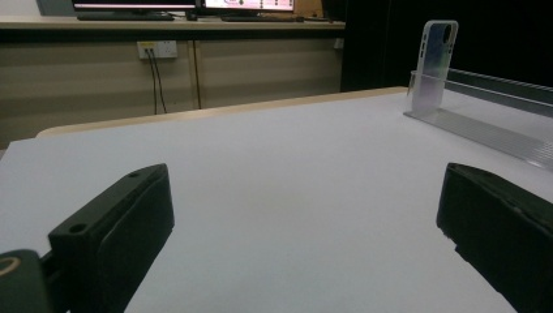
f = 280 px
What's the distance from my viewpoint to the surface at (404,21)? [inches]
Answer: 45.5 in
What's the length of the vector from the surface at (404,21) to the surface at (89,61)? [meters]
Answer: 1.340 m
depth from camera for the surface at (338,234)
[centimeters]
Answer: 23.1 cm
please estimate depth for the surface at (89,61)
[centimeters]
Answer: 120.4 cm
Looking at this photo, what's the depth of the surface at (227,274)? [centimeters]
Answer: 19.3 cm
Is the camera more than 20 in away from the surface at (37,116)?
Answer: yes
